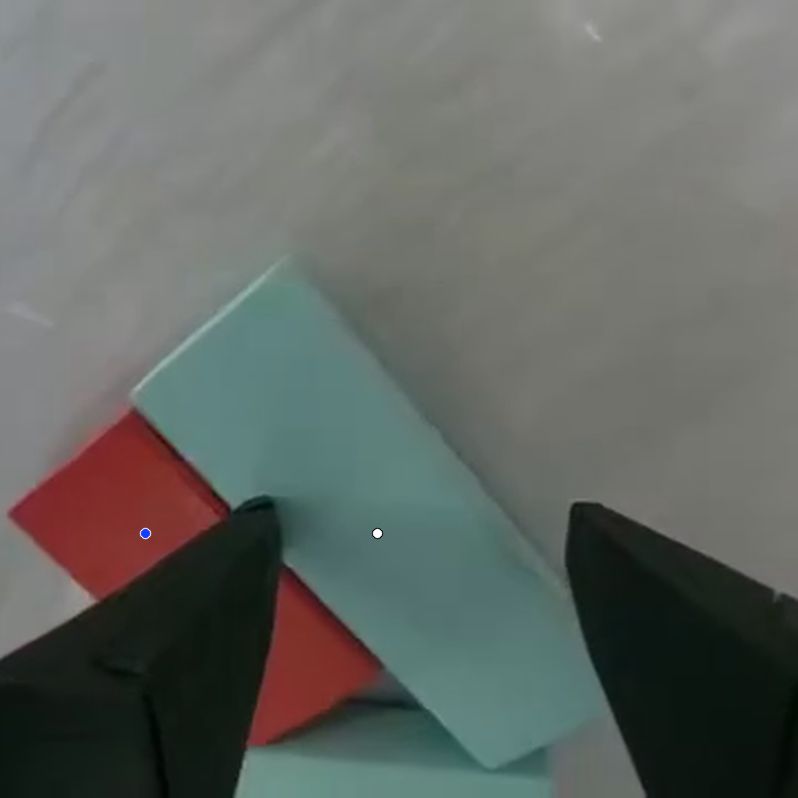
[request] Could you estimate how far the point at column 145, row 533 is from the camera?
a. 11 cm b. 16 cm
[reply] a
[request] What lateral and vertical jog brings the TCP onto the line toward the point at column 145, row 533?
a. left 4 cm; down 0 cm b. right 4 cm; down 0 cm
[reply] a
